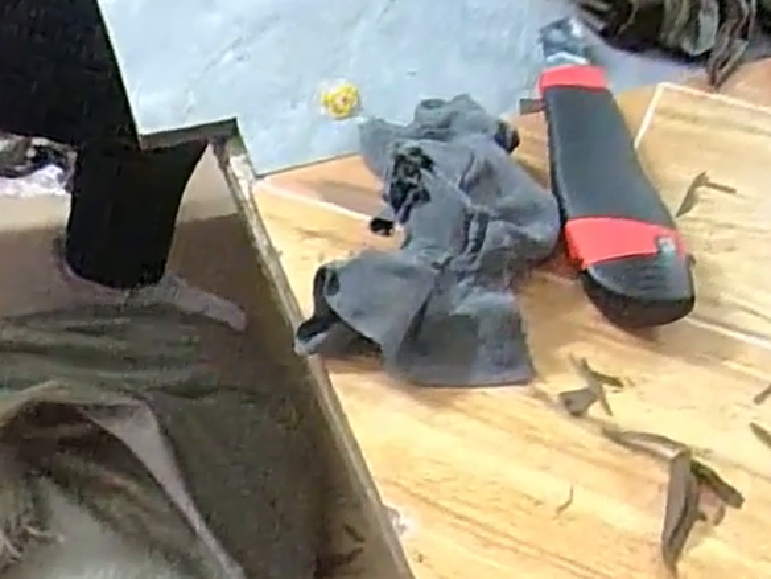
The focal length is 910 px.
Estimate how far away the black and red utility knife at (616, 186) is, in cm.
35.7
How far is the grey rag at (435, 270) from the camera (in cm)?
33.9
